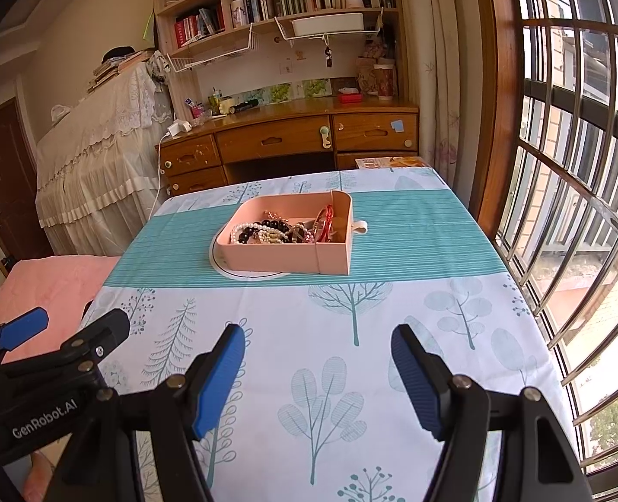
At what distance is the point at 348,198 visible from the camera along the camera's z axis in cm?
37.6

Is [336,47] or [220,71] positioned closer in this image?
[336,47]

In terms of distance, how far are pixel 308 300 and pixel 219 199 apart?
1.203ft

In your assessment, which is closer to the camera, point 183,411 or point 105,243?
point 183,411

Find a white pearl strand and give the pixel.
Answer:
(235, 234)

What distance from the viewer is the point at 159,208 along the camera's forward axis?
1.938 feet

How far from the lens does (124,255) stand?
1.485 ft

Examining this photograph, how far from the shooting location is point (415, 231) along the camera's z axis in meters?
0.37

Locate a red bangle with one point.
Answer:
[326, 222]

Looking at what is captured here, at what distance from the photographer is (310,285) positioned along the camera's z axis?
321 mm

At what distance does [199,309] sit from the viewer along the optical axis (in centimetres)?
31.4

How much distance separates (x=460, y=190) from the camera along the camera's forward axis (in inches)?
35.31

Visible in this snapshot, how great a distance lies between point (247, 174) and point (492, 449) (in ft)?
4.27

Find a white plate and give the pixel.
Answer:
(220, 264)

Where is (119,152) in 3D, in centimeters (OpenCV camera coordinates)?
(-95.7, -50.3, 101.1)

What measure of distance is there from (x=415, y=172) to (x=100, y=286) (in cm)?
90.7

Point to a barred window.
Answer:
[576,177]

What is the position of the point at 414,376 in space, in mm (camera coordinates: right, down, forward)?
(38, 45, 82)

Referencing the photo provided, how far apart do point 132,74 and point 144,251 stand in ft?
3.96

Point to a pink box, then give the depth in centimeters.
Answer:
(274, 258), 33.2 centimeters

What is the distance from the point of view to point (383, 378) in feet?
0.70

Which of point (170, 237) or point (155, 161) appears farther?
point (155, 161)
